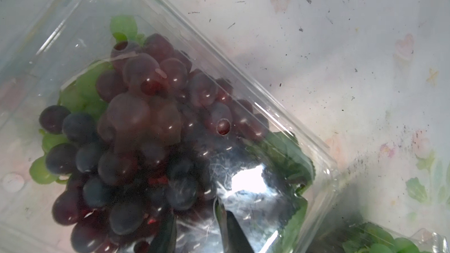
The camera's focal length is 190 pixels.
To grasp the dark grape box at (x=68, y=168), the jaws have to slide left.
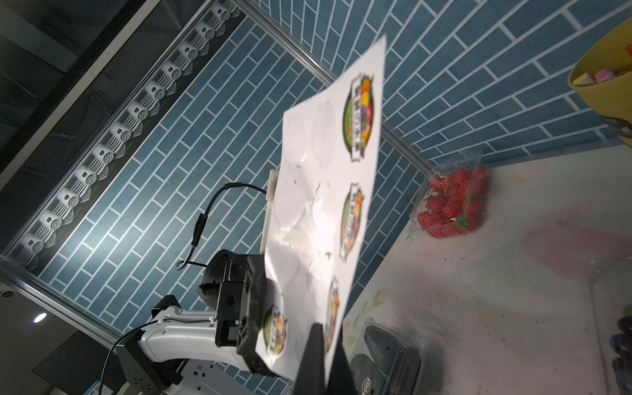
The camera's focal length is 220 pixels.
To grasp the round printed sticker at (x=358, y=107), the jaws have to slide right.
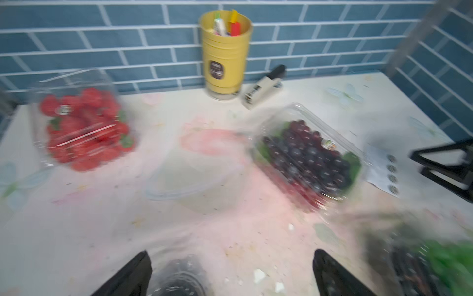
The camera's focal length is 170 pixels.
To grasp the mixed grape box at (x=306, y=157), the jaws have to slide right.
